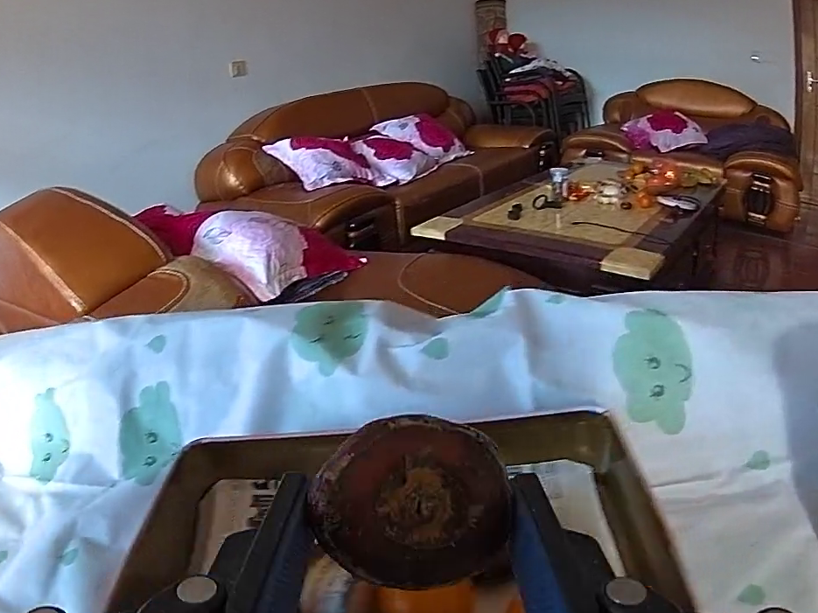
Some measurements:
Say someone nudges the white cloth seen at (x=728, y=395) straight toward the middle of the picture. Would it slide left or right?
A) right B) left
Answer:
B
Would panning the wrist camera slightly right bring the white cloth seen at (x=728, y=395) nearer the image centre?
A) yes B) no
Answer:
A
